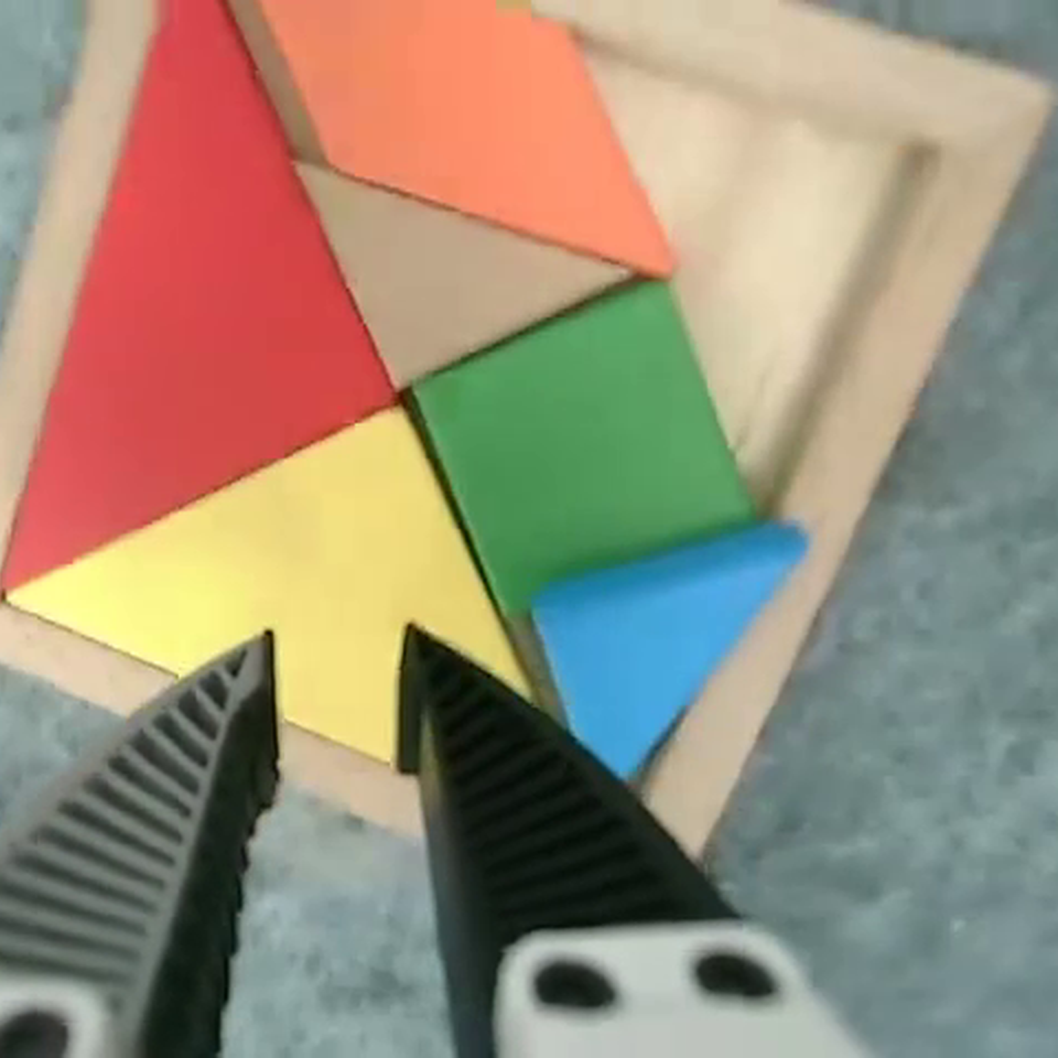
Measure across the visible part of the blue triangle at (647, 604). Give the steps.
True span ~ 2.0 cm
Endpoints: (601, 570), (721, 660)
Apparent span = sqrt((721 - 601)**2 + (660 - 570)**2) = 150 px
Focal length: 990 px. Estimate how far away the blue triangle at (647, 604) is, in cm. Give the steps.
Depth = focal length * true span / apparent span = 990 * 2.0 / 150 = 13.2 cm
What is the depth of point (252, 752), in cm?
11.0
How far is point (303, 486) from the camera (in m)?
0.143
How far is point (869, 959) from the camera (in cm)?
14.5
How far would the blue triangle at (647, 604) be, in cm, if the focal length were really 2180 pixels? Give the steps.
Depth = focal length * true span / apparent span = 2180 * 2.0 / 150 = 29.1 cm
